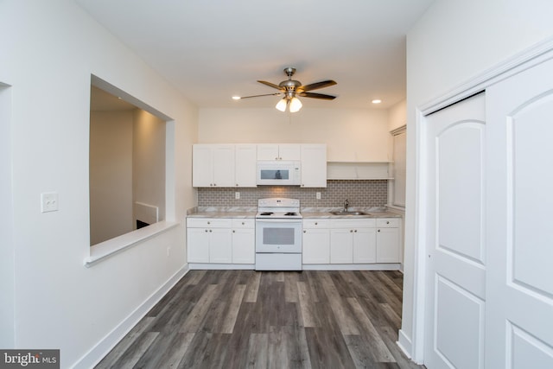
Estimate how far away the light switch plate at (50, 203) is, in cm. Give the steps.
Opposite edges: (49, 192), (49, 212)
True size ≈ 12.4 cm
Apparent size = 212 − 192 = 20 px
Focal length ≈ 240 px
Distance from the camera = focal length × true size ÷ apparent size = 240 × 12.4 ÷ 20 = 148.8 cm
